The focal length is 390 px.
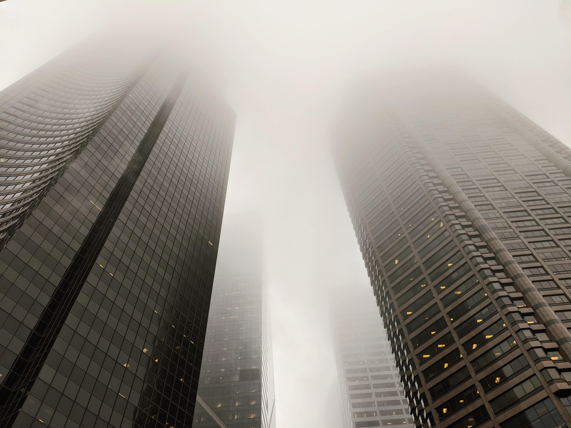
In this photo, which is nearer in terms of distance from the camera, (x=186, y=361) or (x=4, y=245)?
(x=4, y=245)

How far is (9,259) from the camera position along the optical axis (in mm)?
52156

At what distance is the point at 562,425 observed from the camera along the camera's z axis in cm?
5453

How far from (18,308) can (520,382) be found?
74404 mm

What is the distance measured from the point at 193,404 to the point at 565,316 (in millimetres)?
68204

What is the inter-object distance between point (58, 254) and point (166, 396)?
90.5 feet

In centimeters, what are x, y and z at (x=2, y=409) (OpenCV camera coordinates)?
(-3159, 2179, 4316)

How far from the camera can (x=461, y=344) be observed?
7462 centimetres

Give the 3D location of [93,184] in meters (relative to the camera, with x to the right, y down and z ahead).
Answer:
(-39.11, -6.10, 78.94)

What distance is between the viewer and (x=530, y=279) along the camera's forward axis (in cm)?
7862

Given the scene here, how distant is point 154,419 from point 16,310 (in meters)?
23.9

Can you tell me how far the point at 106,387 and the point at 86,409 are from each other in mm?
3856

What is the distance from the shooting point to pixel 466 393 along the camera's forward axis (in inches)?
2719

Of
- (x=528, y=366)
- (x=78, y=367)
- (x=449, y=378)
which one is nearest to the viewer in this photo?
(x=78, y=367)

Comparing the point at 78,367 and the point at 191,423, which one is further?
the point at 191,423

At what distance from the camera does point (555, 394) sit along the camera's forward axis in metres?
57.3

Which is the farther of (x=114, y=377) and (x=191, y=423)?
(x=191, y=423)

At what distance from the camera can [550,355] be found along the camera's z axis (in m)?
64.2

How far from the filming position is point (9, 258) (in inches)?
2058

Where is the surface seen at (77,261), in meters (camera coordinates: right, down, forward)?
(-33.77, 7.79, 62.78)

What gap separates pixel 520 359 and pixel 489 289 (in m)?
15.3

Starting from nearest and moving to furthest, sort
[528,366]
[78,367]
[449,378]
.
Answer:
[78,367] < [528,366] < [449,378]

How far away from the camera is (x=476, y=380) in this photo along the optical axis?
68062mm
